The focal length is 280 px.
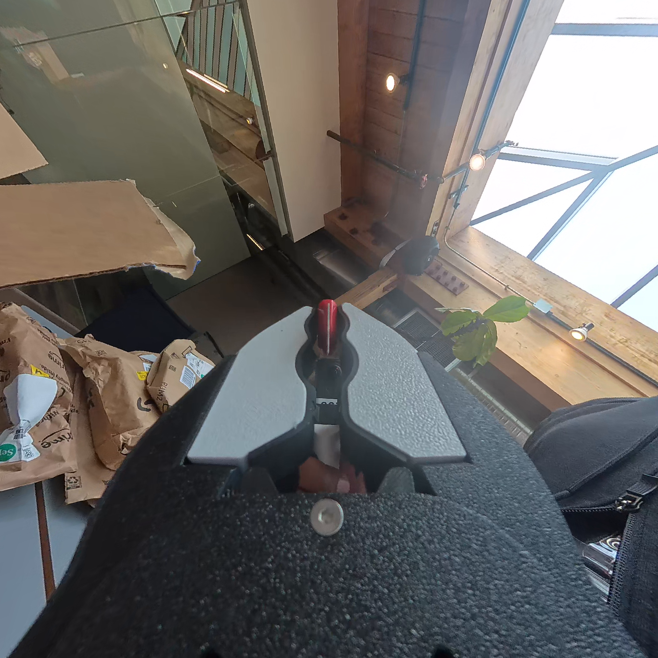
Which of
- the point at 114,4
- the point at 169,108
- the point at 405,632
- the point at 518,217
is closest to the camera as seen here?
the point at 405,632

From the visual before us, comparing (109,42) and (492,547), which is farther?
(109,42)

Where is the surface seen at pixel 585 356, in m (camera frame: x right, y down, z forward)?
(2.093, 0.228, 2.250)

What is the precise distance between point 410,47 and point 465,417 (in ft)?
10.17

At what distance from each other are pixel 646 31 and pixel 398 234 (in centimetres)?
206.6

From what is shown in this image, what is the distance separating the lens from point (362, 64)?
8.141ft

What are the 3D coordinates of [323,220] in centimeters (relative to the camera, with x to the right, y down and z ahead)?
(-6.8, -139.6, 354.1)

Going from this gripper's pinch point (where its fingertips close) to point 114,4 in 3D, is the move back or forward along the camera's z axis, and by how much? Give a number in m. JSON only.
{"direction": "forward", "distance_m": 1.423}

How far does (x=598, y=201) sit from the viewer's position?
254.8 cm

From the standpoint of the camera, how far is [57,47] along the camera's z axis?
1.54 m

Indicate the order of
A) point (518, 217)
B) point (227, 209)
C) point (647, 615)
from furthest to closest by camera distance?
point (518, 217), point (227, 209), point (647, 615)

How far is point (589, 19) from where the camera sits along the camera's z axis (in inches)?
74.89

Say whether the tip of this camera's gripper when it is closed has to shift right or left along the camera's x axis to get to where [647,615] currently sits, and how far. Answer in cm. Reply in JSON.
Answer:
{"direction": "right", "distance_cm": 19.0}

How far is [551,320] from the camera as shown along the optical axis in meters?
2.43

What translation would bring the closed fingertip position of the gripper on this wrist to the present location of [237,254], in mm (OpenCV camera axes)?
(-1046, -849, 3020)

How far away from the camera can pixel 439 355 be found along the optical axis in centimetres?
256.2

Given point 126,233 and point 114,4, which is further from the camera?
point 114,4

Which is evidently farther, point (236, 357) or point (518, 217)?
point (518, 217)

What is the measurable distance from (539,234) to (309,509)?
3790 millimetres

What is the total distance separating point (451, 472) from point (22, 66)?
2.69 metres

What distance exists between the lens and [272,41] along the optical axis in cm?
205.4

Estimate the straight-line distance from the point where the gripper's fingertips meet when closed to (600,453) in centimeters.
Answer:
29.4

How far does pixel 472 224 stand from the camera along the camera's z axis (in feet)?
10.68

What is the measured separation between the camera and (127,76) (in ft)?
5.81

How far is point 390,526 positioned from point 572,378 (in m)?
2.86

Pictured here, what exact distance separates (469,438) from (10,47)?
2.68 meters

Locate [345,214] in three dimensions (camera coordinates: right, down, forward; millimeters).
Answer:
(212, -1428, 3449)
